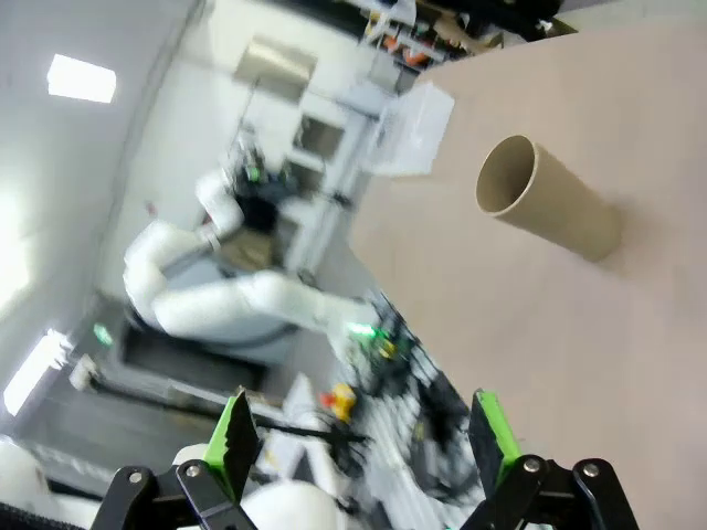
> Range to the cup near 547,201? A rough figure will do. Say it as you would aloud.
thirty-three centimetres
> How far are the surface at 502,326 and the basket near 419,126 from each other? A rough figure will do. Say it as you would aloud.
fifty centimetres
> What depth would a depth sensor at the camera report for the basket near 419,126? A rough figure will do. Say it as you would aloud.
eighty-two centimetres
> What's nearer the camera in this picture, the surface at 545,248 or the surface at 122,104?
the surface at 545,248
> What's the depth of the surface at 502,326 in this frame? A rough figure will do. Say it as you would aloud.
fifty-two centimetres
